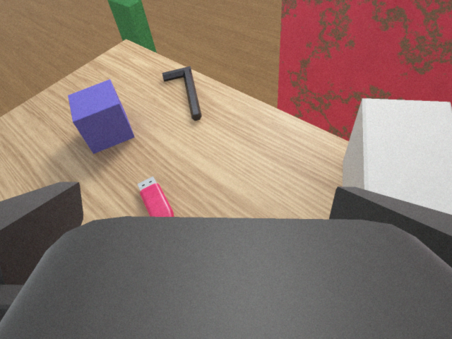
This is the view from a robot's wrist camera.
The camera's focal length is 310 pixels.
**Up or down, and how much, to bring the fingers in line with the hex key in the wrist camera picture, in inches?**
0.3 inches up

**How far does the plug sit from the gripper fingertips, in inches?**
about 4.9 inches

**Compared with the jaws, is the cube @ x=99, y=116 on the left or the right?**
left

